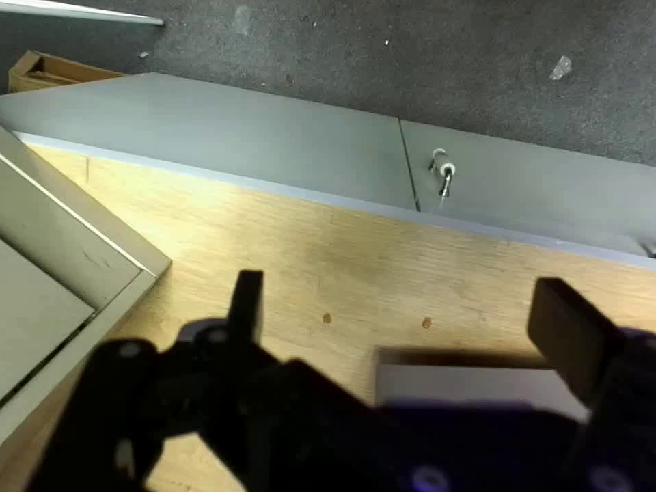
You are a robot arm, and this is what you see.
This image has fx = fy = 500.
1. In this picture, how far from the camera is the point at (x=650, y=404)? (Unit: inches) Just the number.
3.6
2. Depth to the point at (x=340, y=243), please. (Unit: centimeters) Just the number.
46.2
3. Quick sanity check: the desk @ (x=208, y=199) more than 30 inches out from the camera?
No
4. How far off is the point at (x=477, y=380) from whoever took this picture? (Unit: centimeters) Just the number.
44.8
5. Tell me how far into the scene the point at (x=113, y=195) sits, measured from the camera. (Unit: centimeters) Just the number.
45.9
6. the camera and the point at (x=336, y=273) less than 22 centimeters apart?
No
